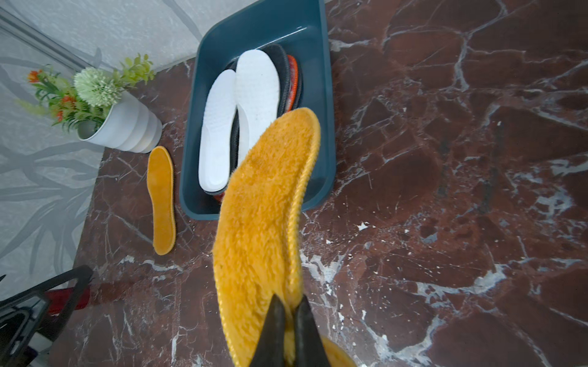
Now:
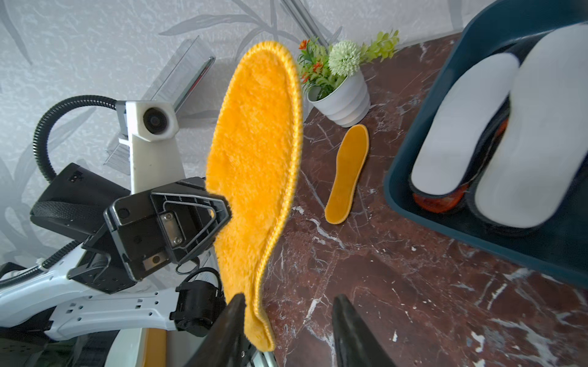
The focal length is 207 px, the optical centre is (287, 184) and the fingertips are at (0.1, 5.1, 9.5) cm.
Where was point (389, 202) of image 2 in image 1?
[187, 212]
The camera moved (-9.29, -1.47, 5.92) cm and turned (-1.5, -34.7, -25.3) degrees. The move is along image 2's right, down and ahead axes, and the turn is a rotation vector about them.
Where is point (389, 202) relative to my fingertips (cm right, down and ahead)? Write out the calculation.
Match in image 1: (187, 212)
Lens distortion: small
Corrected for the turn = (187, 212) rotated by (1.5, 34.7, 25.3) degrees = (315, 189)
Disparity in x = 315 - 389 = -74 px
Pixels from centre = 315 - 287 = 28 px
Depth = (focal length * move right - pixels from centre * move ahead) / disparity = (207 * (-9.29) - 28 * 5.92) / (-74) = (-1923.03 - 165.76) / (-74) = -2088.79 / (-74) = 28.2 cm
Right of the camera ≈ 14.0 cm
Down from the camera ≈ 2.2 cm
Offset = (right, down, depth) - fingertips = (14.0, 2.2, 28.2) - (0.1, 5.1, 9.5) = (13.9, -2.9, 18.7) cm
Between the fingers? no
